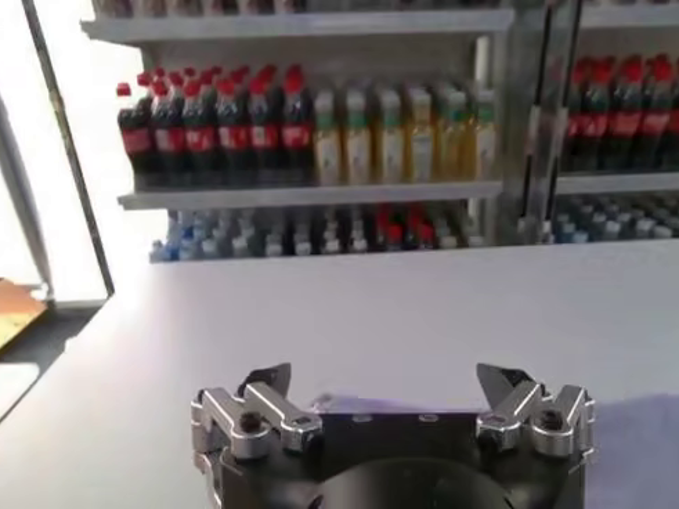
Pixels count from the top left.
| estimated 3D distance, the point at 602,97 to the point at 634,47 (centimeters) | 41.6 |
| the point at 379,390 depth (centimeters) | 35.1 |
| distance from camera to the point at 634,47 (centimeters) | 125.2 |
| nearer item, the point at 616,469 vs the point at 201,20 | point at 616,469 |
